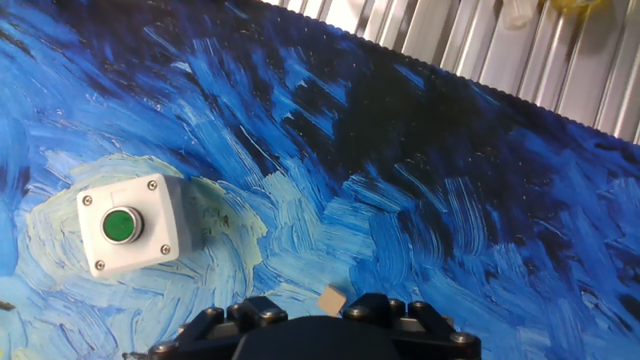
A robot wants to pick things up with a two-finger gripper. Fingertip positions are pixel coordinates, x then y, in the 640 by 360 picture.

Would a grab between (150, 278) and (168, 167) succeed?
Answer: Yes

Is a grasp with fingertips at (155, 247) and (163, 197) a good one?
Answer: No

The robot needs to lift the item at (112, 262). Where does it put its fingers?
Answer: [[124, 172], [155, 275]]

